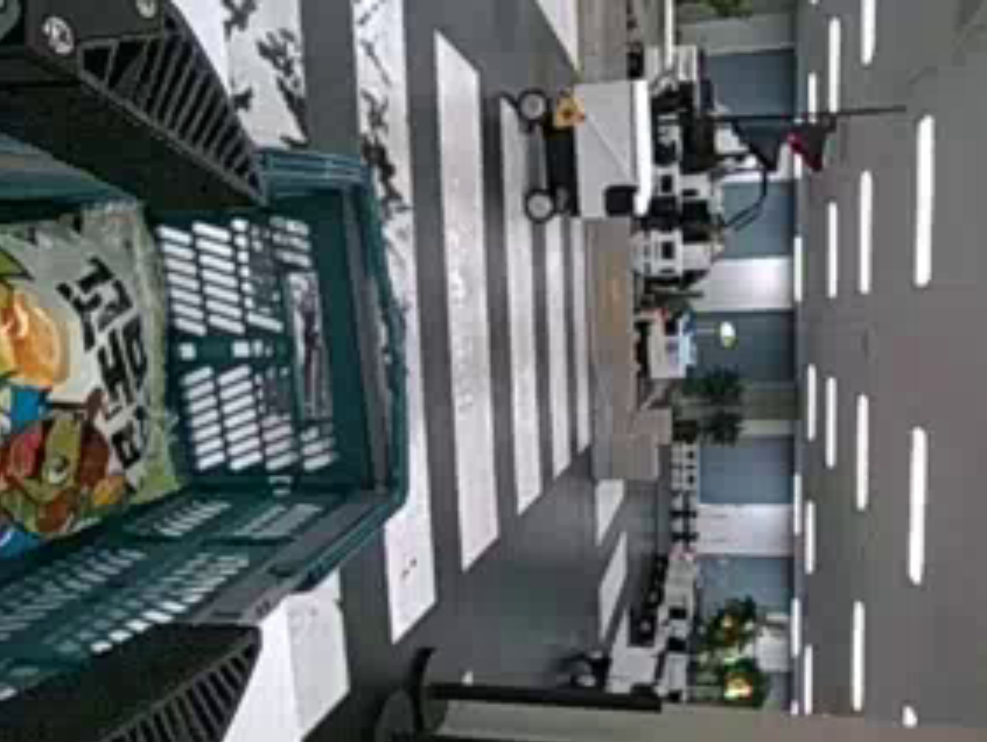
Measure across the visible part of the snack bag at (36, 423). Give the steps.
Physical span ≈ 14.3 cm
Edges: (23, 228), (45, 539)
Span in the image = sqrt((45 - 23)^2 + (539 - 228)^2) = 312 px
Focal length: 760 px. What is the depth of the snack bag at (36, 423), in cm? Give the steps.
Distance from the camera = focal length * physical span / span in the image = 760 * 14.3 / 312 = 34.8 cm
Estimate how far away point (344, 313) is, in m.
0.44
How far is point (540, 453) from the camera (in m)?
4.76
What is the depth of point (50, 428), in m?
0.34
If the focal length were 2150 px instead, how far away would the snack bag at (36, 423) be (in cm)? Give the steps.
Distance from the camera = focal length * physical span / span in the image = 2150 * 14.3 / 312 = 98.5 cm
